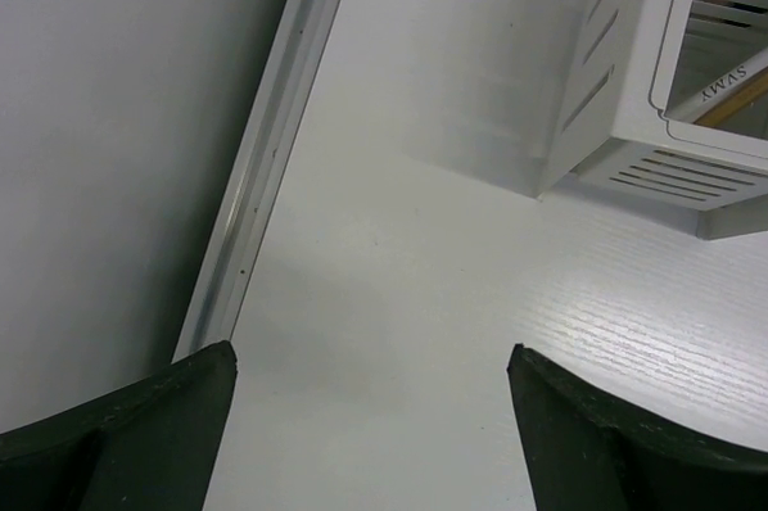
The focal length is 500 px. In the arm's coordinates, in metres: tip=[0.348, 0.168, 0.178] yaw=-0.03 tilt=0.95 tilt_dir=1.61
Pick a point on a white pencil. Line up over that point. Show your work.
White pencil: pixel (733, 81)
Spot straight below the gripper: (406, 339)
Gap right in the picture ~ 0.148 m
Gap up in the picture ~ 0.111 m
Picture right, in the arm's axes = (cos(yaw), sin(yaw)) = (cos(-0.03), sin(-0.03)) = (1.000, -0.030)
Picture up, in the arm's axes = (-sin(yaw), cos(yaw)) = (0.030, 1.000)
Move = gap right * picture right + gap up * picture up = 0.148 * (1.000, -0.030) + 0.111 * (0.030, 1.000) = (0.151, 0.107) m
Target = tip + move = (0.348, 0.168) + (0.151, 0.107) = (0.499, 0.275) m
Length of the move = sqrt(0.151**2 + 0.107**2) = 0.185 m
Already lined up (within 0.02 m)? 0.185 >= 0.02, so no
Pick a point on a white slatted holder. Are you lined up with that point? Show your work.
White slatted holder: pixel (646, 123)
Spot straight below the gripper: (406, 339)
Gap right in the picture ~ 0.095 m
Gap up in the picture ~ 0.080 m
Picture right, in the arm's axes = (cos(yaw), sin(yaw)) = (cos(-0.03), sin(-0.03)) = (1.000, -0.030)
Picture up, in the arm's axes = (-sin(yaw), cos(yaw)) = (0.030, 1.000)
Move = gap right * picture right + gap up * picture up = 0.095 * (1.000, -0.030) + 0.080 * (0.030, 1.000) = (0.097, 0.077) m
Target = tip + move = (0.348, 0.168) + (0.097, 0.077) = (0.445, 0.245) m
Length of the move = sqrt(0.097**2 + 0.077**2) = 0.124 m
Lined up (within 0.02 m)? 0.124 >= 0.02, so no
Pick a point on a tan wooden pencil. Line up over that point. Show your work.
Tan wooden pencil: pixel (764, 86)
Spot straight below the gripper: (406, 339)
Gap right in the picture ~ 0.158 m
Gap up in the picture ~ 0.108 m
Picture right, in the arm's axes = (cos(yaw), sin(yaw)) = (cos(-0.03), sin(-0.03)) = (1.000, -0.030)
Picture up, in the arm's axes = (-sin(yaw), cos(yaw)) = (0.030, 1.000)
Move = gap right * picture right + gap up * picture up = 0.158 * (1.000, -0.030) + 0.108 * (0.030, 1.000) = (0.161, 0.103) m
Target = tip + move = (0.348, 0.168) + (0.161, 0.103) = (0.509, 0.271) m
Length of the move = sqrt(0.161**2 + 0.103**2) = 0.191 m
Already lined up (within 0.02 m)? 0.191 >= 0.02, so no
